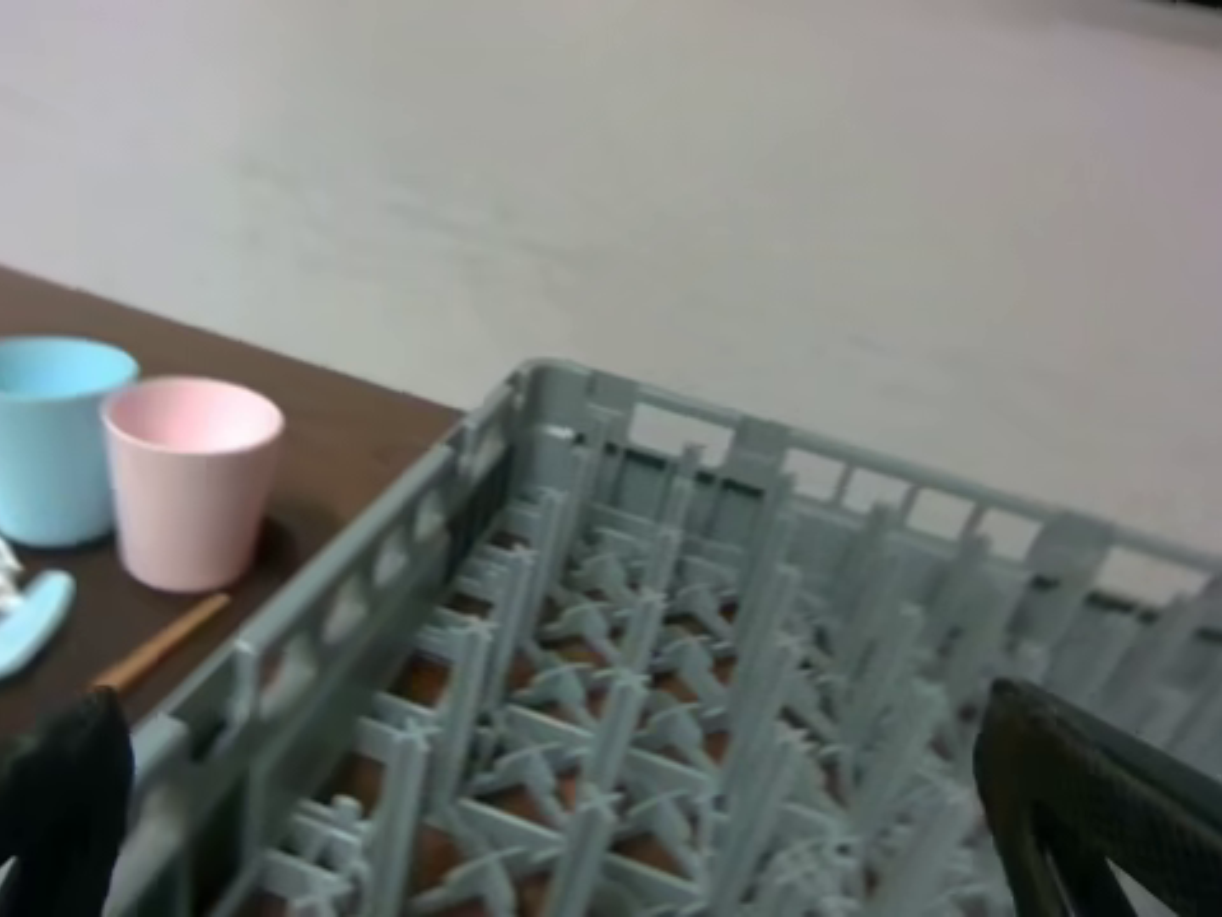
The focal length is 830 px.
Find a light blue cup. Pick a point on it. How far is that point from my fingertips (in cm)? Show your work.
Where the fingertips would meet: pixel (555, 758), depth: about 9.5 cm
Light blue cup: pixel (42, 472), depth: about 36.9 cm
Forward = object depth - fingertip depth = 36.9 - 9.5 = 27.4 cm
Right of the fingertips: about -23.1 cm
Down from the fingertips: about -2.7 cm
Straight-line distance = sqrt(forward^2 + right^2 + down^2) = sqrt(27.4^2 + (-23.1)^2 + (-2.7)^2) = 35.9 cm
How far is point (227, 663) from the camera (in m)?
0.23
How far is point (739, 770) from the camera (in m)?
0.33
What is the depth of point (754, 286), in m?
0.57
